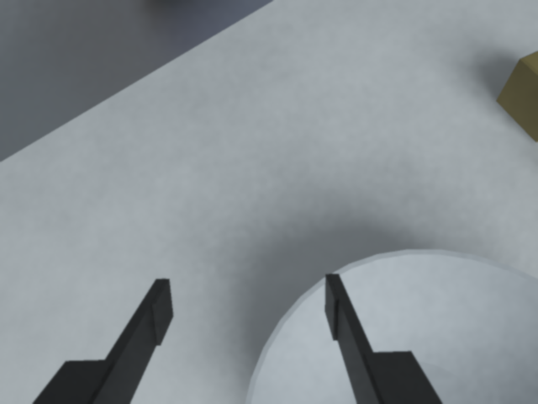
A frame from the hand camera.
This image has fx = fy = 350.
- wrist cam says up or down from the gripper's centerline for point x=197, y=188?
- Up.
- Give the fingertip-relative position of point x=35, y=379, gripper frame. [cm]
- Left by 17.2 cm; down by 12.2 cm; forward by 8.5 cm.
- Is point x=44, y=202 less than 23 cm from where the fingers end? (yes/no)
- No.
- How far must you still advance to be level with point x=197, y=188 (cm)?
- 16.7 cm.
- How far do I need to slide sideways to line up with point x=197, y=188 (cm)?
- Left by 5.4 cm.
